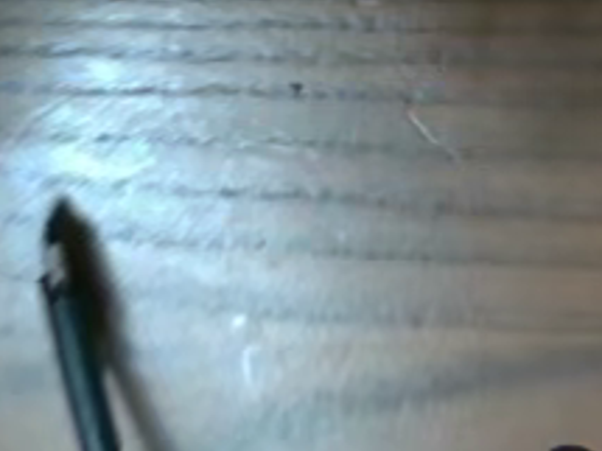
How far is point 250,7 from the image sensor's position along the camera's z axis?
4.60 inches

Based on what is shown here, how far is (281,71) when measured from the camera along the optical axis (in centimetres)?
12.2

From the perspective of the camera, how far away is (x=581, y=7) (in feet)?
0.402

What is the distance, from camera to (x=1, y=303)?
0.457 ft

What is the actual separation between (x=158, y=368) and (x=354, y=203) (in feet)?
0.142

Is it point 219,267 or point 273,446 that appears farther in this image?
point 273,446

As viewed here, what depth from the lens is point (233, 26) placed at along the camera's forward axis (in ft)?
0.387

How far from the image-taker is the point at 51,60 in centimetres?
11.8

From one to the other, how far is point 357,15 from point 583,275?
0.055m

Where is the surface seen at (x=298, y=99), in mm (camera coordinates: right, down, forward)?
(-1, -17, 125)

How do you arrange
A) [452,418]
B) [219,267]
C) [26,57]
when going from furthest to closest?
[452,418] > [219,267] > [26,57]

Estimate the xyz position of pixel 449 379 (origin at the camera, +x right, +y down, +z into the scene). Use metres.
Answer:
(0.023, 0.025, 0.155)

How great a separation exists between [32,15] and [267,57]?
31 millimetres

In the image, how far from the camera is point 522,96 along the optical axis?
0.421ft

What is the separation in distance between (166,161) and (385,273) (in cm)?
3.8

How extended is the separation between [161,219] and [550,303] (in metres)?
0.061

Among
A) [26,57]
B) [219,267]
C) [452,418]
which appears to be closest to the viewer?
[26,57]

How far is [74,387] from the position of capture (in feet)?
0.470

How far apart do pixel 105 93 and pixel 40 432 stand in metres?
0.067

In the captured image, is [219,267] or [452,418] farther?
[452,418]

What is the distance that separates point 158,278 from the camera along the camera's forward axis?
140 mm

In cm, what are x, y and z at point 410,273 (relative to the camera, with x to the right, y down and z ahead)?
(1.6, 0.7, 14.2)
